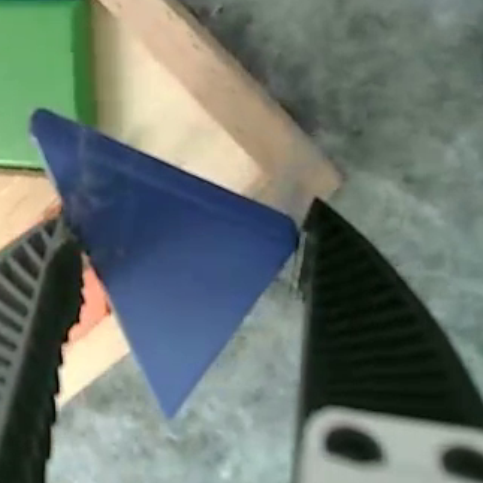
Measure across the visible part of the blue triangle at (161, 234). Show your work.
Physical size: about 2.9 cm
Endpoints: (94, 268), (239, 196)
Size in pixels = sqrt((239 - 94)^2 + (268 - 196)^2) = 162 px
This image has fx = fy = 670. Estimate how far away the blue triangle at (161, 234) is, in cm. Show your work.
Depth = focal length * physical size / size in pixels = 670 * 2.9 / 162 = 12.0 cm
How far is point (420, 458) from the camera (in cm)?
7.2
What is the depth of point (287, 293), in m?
0.148
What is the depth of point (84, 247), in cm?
11.8
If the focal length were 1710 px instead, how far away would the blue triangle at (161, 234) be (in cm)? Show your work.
Depth = focal length * physical size / size in pixels = 1710 * 2.9 / 162 = 30.6 cm
